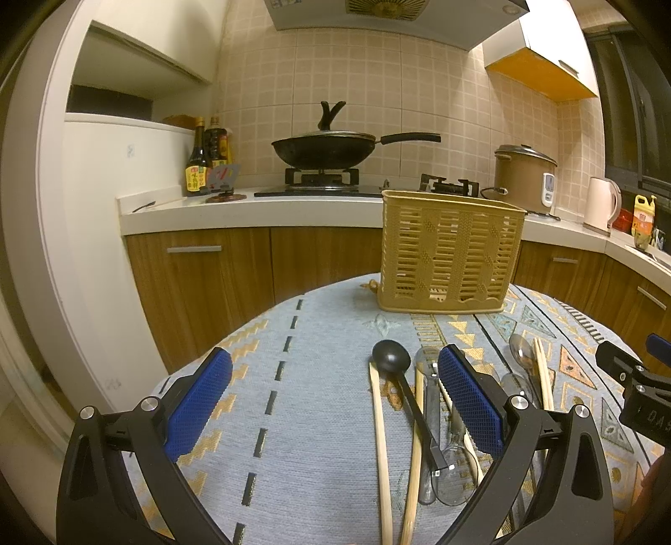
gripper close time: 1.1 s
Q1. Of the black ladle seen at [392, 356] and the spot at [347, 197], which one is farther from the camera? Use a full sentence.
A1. Between the spot at [347, 197] and the black ladle seen at [392, 356], the object deeper in the scene is the spot at [347, 197].

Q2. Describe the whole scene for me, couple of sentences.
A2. A table with a patterned blue-grey cloth holds spoons, chopsticks and a tan slotted basket, with two blue-padded gripper jaws in the foreground. Behind it is a white counter over wood-fronted cabinets, with a stove, a pan, bottles and a cooker. The wall behind is covered in beige tiles.

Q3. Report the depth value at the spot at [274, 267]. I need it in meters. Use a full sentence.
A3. In this image, the depth of the spot at [274, 267] is roughly 0.528 m.

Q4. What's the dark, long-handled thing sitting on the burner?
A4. A frying pan or wok

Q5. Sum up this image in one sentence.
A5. A wrist-camera view of a kitchen, with gripper jaws in front of a cloth-covered table holding utensils and a plastic basket.

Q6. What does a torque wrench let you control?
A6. How tightly a fastener is turned

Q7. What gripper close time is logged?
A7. The logged gripper close time is 1.1 s.

